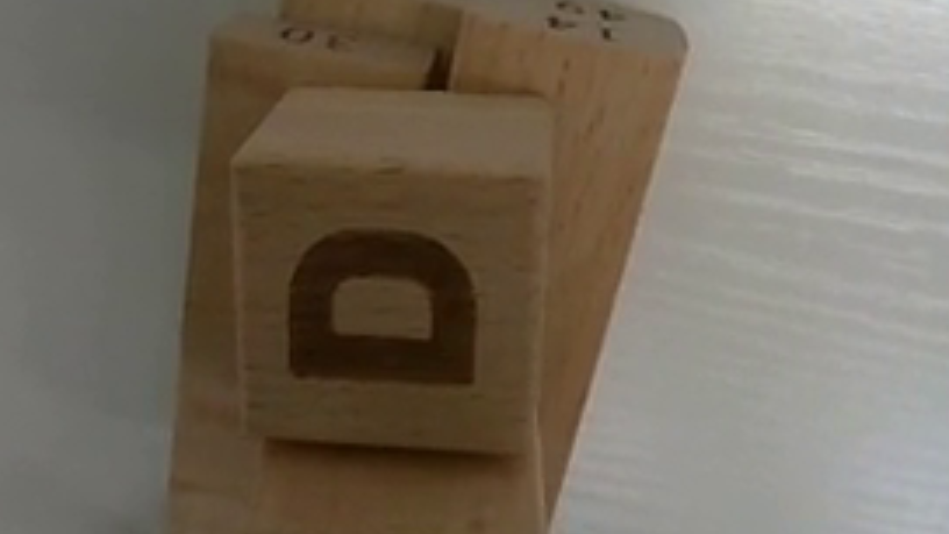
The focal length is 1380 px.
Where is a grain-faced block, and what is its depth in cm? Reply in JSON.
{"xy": [392, 214], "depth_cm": 12.6}
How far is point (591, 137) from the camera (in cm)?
15.3
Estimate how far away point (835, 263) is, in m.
0.184
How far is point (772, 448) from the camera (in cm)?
19.7
